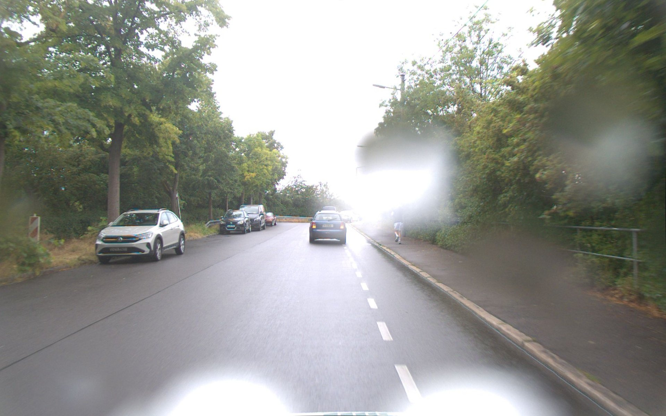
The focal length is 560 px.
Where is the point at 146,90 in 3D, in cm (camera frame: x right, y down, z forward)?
(-674, -383, 1970)

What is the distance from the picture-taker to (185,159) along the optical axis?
29056 millimetres

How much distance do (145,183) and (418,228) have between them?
15810 mm

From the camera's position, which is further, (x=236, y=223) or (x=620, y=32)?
(x=236, y=223)

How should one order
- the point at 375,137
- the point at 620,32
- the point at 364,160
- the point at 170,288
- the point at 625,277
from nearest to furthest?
the point at 620,32 < the point at 625,277 < the point at 170,288 < the point at 375,137 < the point at 364,160

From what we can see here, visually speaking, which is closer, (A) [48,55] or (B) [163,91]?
(A) [48,55]

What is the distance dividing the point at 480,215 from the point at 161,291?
10.5m

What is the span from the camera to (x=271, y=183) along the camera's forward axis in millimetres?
63732

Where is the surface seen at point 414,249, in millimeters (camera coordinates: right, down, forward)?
(2966, 1645, 21811)

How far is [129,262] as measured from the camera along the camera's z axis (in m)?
16.5

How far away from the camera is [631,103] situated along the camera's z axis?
4.41 meters

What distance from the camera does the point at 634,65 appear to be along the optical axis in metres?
4.02

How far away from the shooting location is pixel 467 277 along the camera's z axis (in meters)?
12.3

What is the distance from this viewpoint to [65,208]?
2572cm

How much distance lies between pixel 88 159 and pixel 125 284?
17.4 meters

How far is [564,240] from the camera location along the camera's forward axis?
11329mm

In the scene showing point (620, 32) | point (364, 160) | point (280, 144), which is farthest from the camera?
point (280, 144)

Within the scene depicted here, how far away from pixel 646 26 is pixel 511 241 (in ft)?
36.7

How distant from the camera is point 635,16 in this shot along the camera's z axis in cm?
386

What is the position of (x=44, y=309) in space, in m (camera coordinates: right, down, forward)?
(-4.53, 1.54, 8.63)

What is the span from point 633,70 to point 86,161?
24.5 m

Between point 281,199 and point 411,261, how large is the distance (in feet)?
197
